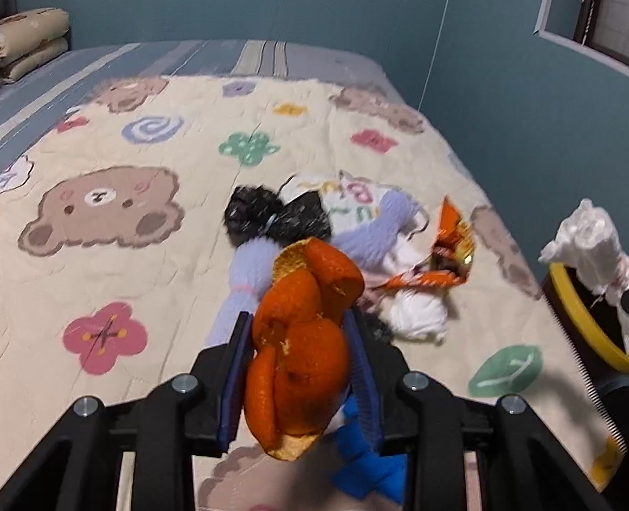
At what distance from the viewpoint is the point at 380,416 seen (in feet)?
0.23

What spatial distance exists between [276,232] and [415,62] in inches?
64.62

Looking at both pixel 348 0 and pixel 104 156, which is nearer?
pixel 104 156

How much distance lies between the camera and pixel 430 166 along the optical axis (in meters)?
0.54

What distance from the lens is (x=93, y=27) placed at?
48.51 inches

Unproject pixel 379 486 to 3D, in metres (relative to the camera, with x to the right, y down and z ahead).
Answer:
(0.046, 0.156, 0.183)

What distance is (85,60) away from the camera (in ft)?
3.46

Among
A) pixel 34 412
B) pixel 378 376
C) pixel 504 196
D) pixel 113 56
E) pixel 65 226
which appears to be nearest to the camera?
pixel 378 376

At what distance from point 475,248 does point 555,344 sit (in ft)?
0.51

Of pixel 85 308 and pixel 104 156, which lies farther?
pixel 104 156

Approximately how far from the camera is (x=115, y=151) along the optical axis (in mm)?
454

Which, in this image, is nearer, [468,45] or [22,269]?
[22,269]

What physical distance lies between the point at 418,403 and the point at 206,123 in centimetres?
58.5

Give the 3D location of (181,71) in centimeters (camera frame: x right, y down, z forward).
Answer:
(-44.3, -61.5, 93.1)

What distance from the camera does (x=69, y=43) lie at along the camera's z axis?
1262 millimetres

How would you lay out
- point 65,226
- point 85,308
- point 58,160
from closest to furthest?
point 85,308
point 65,226
point 58,160

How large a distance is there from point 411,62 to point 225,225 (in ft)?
5.44

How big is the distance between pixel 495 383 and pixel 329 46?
5.562 ft

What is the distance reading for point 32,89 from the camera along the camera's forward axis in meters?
0.78

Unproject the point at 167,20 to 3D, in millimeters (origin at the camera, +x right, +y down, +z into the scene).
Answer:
(-758, -1226, 1300)

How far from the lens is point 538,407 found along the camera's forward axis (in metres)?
0.24

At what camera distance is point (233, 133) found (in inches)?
20.75

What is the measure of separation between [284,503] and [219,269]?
0.763 ft
